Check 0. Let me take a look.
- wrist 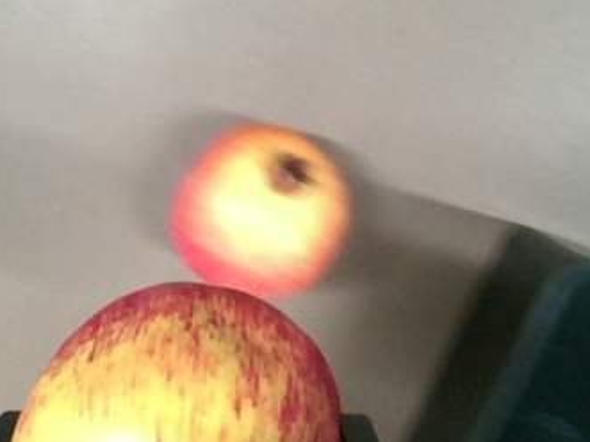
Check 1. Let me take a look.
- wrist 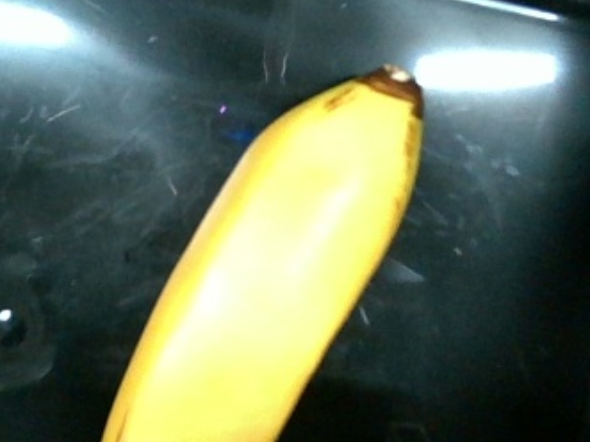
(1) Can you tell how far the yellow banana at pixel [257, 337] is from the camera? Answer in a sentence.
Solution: The distance between the camera and the yellow banana at pixel [257, 337] comes out to 134 millimeters.
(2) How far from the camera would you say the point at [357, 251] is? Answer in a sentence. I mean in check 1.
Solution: The picture puts the point at [357, 251] at a depth of 134 millimeters.
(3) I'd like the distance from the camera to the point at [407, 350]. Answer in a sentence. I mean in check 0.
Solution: Relative to the camera, the point at [407, 350] sits at a depth of 369 millimeters.
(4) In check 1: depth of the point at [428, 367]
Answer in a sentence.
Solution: The distance between the lens and the point at [428, 367] is 175 millimeters.
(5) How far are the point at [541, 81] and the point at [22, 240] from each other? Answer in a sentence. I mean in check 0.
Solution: Going straight from the point at [541, 81] to the point at [22, 240] covers 277 millimeters.
